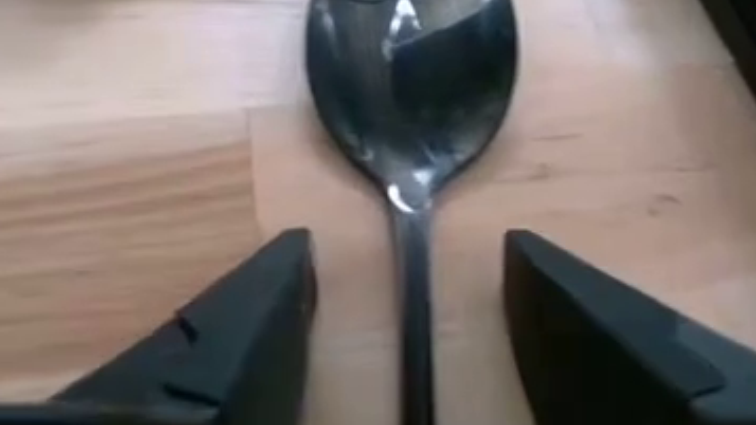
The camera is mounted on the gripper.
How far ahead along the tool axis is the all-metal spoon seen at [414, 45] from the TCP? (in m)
0.006 m.
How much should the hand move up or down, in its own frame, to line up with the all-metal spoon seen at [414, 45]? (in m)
Up by 0.033 m.
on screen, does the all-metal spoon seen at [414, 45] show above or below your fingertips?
Above.
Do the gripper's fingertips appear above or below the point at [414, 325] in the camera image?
Above.
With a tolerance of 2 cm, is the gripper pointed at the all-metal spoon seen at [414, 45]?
No.
